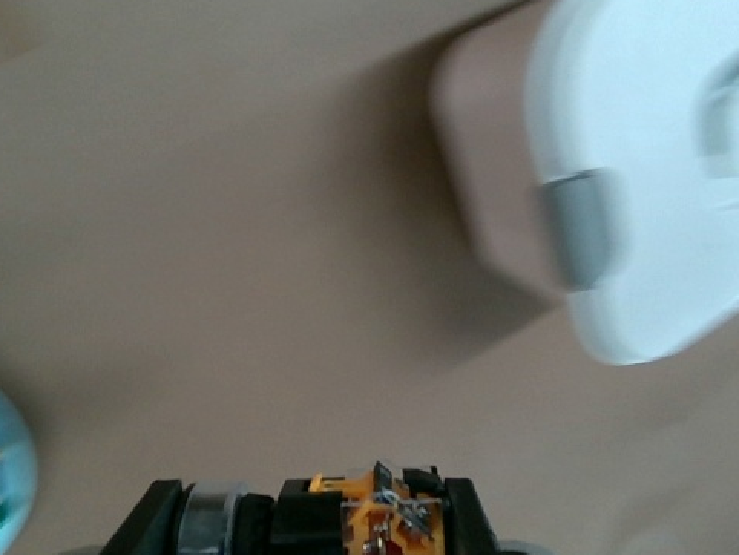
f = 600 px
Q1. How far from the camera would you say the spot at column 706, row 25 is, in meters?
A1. 0.310

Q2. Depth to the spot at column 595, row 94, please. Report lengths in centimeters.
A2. 29.1

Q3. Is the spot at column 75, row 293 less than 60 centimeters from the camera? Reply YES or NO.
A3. YES

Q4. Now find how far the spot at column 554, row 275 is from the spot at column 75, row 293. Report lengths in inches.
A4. 11.4

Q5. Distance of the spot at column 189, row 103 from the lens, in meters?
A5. 0.357

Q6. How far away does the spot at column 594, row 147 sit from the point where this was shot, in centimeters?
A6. 30.0

